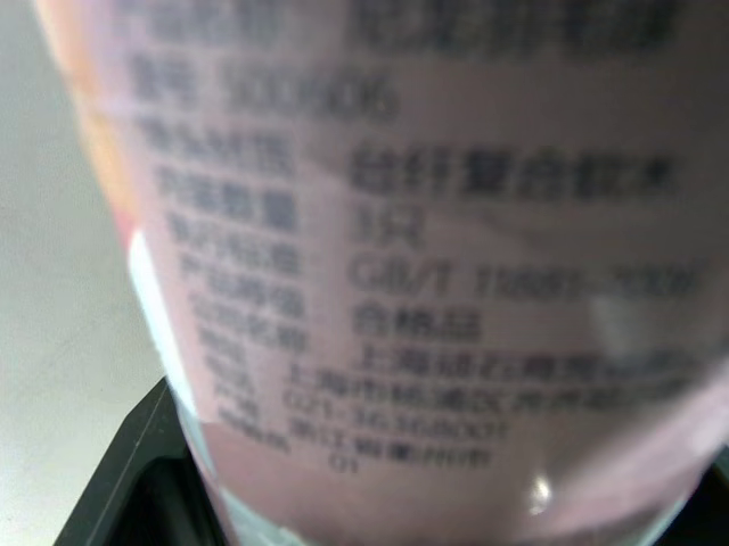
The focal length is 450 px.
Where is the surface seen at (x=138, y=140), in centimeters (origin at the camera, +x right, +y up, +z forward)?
(-2.8, 1.6, 5.4)

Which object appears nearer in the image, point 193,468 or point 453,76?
point 453,76

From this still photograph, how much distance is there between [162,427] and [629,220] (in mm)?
66

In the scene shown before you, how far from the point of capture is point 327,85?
4.4 cm

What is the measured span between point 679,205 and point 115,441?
7.9 cm

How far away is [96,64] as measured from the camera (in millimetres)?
54

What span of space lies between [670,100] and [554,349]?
0.089ft

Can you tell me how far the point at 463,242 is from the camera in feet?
0.150

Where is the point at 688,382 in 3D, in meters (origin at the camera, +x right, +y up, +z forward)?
(0.040, -0.014, 0.055)

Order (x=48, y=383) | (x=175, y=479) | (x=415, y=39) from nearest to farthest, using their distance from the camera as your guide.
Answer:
(x=415, y=39) → (x=175, y=479) → (x=48, y=383)

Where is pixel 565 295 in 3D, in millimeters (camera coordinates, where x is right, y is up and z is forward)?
(21, -2, 47)

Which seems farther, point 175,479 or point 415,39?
point 175,479

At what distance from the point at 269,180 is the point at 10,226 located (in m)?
0.088

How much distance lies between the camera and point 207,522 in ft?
0.219

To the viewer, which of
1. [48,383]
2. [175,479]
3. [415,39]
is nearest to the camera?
[415,39]

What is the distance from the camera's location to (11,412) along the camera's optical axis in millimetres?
105

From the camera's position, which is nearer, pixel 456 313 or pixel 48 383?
pixel 456 313

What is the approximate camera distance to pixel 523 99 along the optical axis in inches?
1.66

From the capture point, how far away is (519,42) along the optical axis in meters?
0.040

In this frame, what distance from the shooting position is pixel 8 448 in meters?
0.106

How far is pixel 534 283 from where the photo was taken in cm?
4.7
